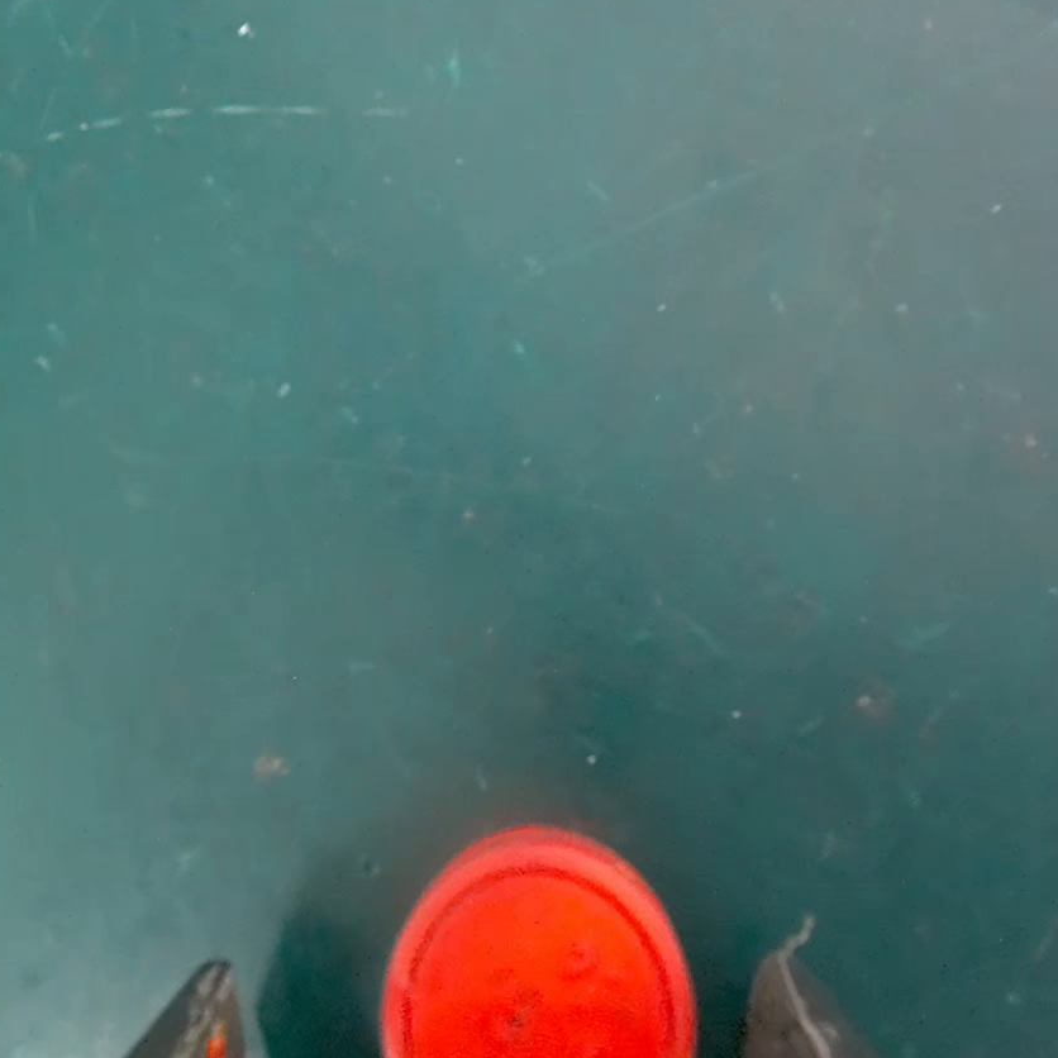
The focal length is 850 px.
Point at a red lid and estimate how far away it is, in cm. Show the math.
Position in the image: (542, 1015)
Opposite edges: (382, 1020), (694, 1020)
Apparent size = 694 − 382 = 312 px
True size ≈ 3.2 cm
Distance from the camera = focal length × true size ÷ apparent size = 850 × 3.2 ÷ 312 = 8.7 cm
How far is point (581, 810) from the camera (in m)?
0.107
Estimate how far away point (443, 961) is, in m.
0.089
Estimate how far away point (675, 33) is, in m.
0.131
